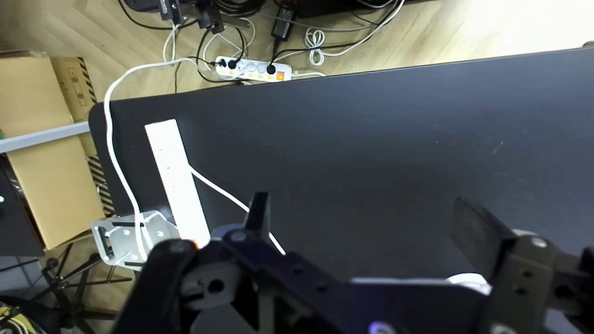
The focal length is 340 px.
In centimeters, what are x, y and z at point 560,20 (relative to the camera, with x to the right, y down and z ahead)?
(90.6, -51.3, 117.7)

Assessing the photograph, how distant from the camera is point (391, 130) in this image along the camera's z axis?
60.7 centimetres

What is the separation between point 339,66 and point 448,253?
3.244ft

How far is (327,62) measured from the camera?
4.718 ft

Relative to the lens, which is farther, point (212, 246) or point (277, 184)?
point (277, 184)

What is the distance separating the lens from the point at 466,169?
593 millimetres

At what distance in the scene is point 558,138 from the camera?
54.1cm

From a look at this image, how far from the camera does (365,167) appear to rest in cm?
64.0

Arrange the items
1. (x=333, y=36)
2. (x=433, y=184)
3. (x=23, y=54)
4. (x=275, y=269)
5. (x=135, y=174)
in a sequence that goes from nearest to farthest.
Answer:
(x=275, y=269), (x=433, y=184), (x=135, y=174), (x=333, y=36), (x=23, y=54)

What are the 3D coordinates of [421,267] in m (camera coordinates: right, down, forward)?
(0.244, 0.195, 0.675)

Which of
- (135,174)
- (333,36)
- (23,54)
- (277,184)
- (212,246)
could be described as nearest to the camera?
(212,246)

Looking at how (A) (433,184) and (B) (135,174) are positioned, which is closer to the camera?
(A) (433,184)

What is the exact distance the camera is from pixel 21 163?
180.9 centimetres

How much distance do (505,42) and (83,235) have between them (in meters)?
2.499

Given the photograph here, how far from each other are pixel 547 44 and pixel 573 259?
143.2 cm

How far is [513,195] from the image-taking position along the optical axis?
1.917 feet

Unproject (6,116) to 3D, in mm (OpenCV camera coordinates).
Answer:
(-1515, -273, 1769)

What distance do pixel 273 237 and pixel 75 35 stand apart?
2.106 metres

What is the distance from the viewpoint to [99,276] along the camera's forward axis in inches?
97.16

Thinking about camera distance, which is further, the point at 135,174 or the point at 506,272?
the point at 135,174

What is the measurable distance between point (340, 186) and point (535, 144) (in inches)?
13.05

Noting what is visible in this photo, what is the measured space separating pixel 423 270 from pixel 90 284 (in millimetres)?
2612

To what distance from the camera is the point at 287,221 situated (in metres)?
0.722
